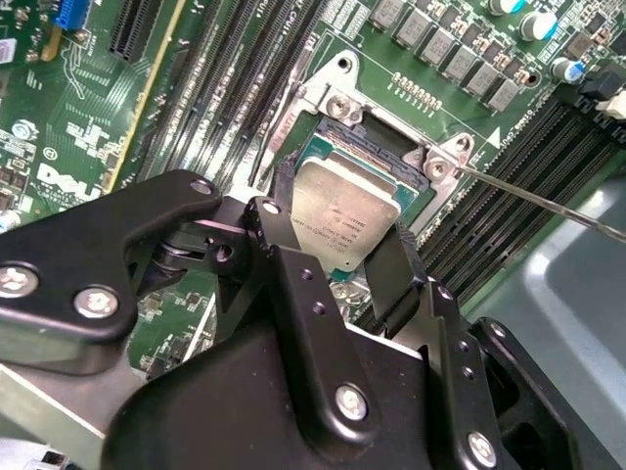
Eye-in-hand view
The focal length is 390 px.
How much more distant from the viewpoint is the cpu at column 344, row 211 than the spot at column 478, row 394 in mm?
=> 66 millimeters
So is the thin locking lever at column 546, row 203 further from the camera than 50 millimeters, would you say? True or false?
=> true
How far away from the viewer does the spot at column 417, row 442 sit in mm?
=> 71 millimeters
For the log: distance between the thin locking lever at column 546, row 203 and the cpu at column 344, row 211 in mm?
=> 67 millimeters
